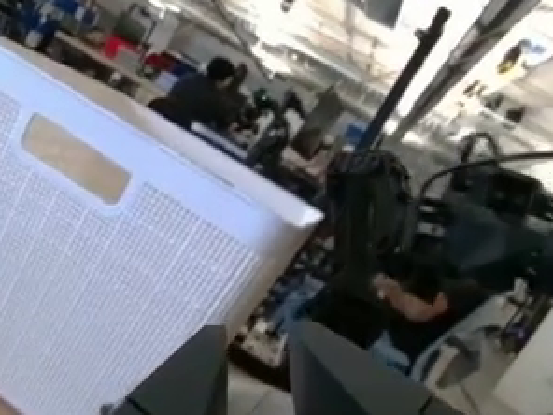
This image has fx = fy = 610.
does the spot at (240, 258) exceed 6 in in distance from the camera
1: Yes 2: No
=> 1
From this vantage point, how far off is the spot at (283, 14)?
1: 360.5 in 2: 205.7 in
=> 2
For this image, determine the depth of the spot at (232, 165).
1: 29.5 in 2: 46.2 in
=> 1
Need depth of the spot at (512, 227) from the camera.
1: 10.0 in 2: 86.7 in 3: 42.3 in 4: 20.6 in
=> 4
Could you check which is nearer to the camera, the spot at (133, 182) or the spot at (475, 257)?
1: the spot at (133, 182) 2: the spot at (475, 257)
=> 1
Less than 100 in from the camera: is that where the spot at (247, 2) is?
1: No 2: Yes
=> 1
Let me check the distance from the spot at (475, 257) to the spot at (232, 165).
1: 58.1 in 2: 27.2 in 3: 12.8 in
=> 3
